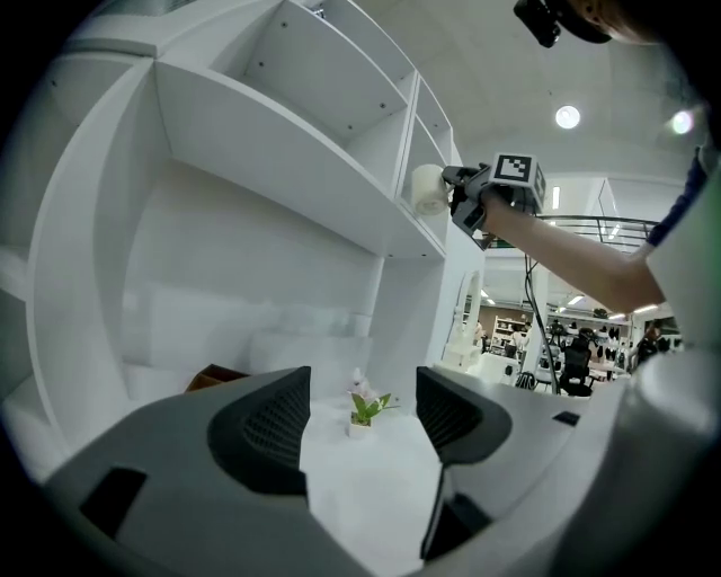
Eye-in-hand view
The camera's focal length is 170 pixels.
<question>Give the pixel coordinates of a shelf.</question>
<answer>x=282, y=159</answer>
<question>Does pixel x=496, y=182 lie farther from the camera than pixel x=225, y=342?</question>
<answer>nope</answer>
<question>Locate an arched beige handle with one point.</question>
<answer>I can't see the arched beige handle here.</answer>
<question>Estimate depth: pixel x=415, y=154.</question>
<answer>In this image, the depth of pixel x=415, y=154 is roughly 45.7 cm.</answer>
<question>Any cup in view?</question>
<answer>yep</answer>
